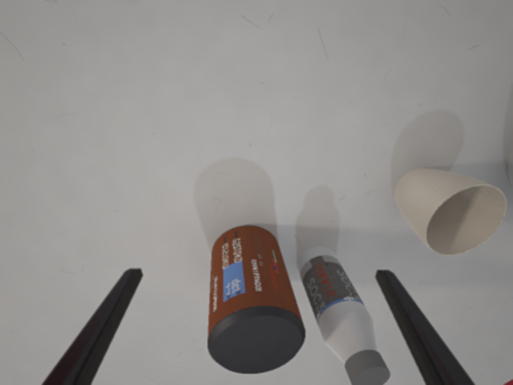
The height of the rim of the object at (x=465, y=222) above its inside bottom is 6.2 centimetres.
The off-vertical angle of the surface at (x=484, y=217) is 5°.
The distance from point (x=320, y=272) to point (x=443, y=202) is 12.6 centimetres.
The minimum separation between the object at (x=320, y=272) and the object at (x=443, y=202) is 7.5 centimetres.
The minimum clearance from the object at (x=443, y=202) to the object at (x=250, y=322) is 12.1 centimetres.
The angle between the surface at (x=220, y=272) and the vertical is 0°.
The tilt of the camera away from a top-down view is 27°.
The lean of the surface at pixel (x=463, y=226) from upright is 8°.
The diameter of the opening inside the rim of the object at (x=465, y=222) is 6.9 centimetres.
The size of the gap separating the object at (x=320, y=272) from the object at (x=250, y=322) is 2.6 centimetres.
